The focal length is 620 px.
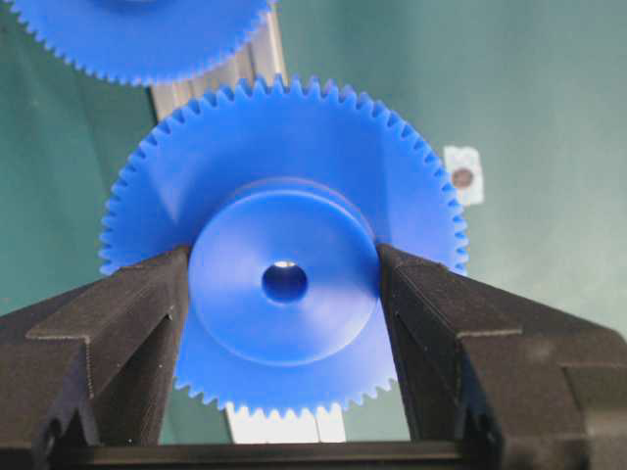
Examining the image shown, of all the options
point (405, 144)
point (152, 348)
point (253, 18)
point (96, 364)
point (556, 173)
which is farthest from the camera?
point (556, 173)

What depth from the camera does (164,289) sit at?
0.474 feet

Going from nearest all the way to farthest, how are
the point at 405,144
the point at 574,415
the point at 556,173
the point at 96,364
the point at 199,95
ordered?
the point at 574,415
the point at 96,364
the point at 405,144
the point at 199,95
the point at 556,173

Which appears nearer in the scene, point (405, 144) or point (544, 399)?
point (544, 399)

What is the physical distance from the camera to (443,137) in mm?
324

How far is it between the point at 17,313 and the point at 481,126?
0.26 meters

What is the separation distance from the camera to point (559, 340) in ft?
0.31

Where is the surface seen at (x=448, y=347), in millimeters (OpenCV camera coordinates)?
(24, 19, 104)

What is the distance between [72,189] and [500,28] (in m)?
0.24

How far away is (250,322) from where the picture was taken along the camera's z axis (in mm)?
165

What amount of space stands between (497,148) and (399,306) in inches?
8.14

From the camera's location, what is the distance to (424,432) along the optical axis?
124 mm

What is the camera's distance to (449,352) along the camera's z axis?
0.337 ft

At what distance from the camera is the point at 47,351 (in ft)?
0.31

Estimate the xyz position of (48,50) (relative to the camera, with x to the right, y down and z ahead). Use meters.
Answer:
(-0.130, -0.092, 0.318)

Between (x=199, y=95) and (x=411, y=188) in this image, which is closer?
(x=411, y=188)

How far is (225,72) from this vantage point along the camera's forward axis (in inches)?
11.49

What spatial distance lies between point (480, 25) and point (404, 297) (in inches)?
8.33

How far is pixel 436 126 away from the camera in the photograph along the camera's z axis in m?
0.32

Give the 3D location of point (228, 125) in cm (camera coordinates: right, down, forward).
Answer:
(-1.9, -2.8, 16.3)

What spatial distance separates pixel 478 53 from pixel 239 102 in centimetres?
18.8

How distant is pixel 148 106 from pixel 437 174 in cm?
20.1

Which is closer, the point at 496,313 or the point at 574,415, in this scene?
the point at 574,415
